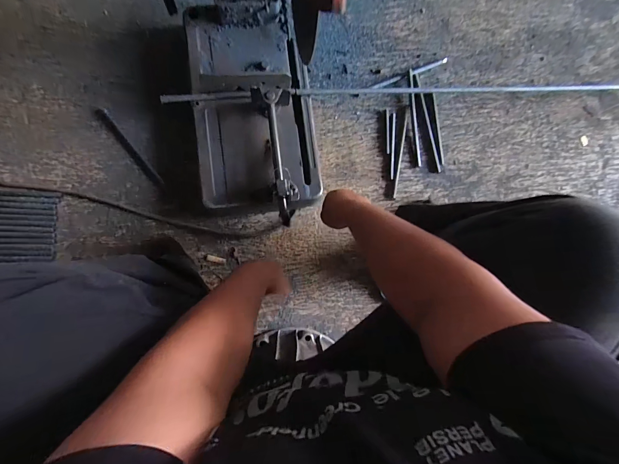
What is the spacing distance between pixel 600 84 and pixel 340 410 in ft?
3.653

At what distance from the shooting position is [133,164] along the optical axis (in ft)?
2.193

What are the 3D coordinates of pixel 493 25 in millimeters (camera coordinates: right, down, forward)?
(490, -551, 813)

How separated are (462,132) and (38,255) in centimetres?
99.7

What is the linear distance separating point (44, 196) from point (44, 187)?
0.058 ft

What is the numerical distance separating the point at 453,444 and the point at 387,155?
2.173ft

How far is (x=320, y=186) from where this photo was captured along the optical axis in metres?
0.656

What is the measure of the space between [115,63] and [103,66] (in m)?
0.026

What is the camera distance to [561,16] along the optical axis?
84.5cm

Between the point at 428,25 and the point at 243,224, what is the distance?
69.3 centimetres

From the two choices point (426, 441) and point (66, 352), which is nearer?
point (426, 441)

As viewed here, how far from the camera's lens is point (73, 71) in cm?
65.6

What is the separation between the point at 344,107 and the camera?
748mm

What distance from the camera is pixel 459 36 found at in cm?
80.0

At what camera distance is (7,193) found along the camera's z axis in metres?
0.619

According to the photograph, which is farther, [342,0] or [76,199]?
[76,199]

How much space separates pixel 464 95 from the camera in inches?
31.23

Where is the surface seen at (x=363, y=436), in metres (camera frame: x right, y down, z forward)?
(0.032, 0.121, 0.181)

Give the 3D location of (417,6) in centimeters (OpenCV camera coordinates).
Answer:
(28.0, -58.3, 78.9)

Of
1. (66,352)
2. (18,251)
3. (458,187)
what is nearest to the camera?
(66,352)

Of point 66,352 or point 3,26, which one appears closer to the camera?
point 66,352

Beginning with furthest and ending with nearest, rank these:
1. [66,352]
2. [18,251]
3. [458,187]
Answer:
[458,187] → [18,251] → [66,352]

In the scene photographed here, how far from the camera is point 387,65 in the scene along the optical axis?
30.09 inches
